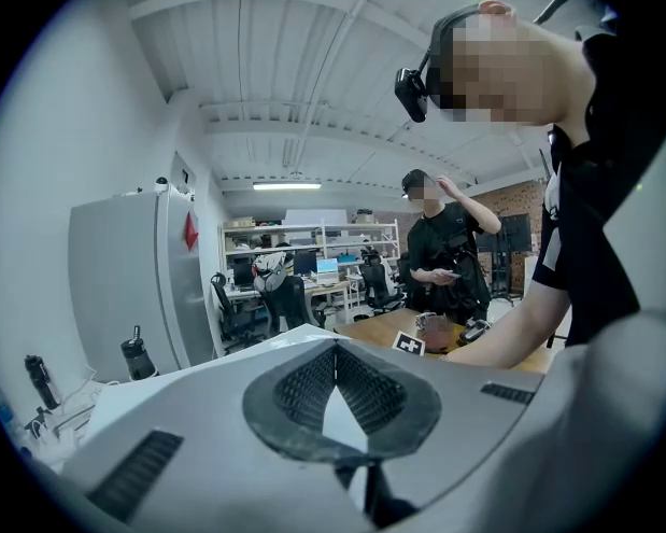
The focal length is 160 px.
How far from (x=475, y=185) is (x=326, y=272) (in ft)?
14.421

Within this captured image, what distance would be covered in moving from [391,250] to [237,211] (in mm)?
3925

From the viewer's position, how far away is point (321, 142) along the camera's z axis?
2091mm

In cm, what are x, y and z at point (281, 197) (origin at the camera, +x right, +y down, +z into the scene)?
(-115.5, -153.6, 338.0)

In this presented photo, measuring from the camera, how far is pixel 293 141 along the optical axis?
6.546 ft

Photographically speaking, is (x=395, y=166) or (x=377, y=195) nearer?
(x=395, y=166)

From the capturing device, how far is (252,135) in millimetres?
1502

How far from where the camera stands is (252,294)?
2.414m

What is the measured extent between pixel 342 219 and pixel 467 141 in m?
3.065

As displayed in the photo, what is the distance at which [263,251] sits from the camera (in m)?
2.955

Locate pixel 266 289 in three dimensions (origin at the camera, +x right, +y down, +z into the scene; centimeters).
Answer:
(-55.5, 19.1, 130.0)

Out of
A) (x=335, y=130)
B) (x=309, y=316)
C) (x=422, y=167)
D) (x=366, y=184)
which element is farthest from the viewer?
(x=366, y=184)

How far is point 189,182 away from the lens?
1.147 meters

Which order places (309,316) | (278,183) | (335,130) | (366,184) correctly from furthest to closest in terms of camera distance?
(366,184) > (278,183) > (335,130) > (309,316)

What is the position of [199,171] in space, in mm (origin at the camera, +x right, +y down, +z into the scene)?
(-1472, -1032, 1335)

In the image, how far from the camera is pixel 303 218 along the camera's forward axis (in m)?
3.818

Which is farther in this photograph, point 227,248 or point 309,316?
point 227,248

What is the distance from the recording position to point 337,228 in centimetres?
354.7

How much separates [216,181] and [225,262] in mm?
1598

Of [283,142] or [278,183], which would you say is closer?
[283,142]

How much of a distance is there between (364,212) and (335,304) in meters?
2.186

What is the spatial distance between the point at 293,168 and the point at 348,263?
7.155ft

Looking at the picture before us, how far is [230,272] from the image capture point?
272.5 cm
